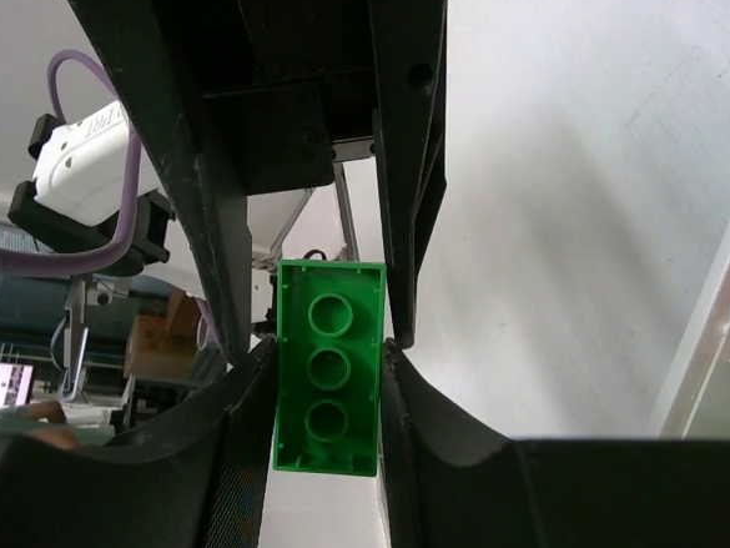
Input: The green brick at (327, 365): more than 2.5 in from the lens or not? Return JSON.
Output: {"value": true}
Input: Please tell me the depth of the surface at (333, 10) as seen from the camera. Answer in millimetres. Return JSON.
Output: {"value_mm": 149}
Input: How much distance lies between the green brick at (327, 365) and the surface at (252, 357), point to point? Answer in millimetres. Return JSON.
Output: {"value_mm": 29}
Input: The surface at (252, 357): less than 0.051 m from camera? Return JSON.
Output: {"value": false}
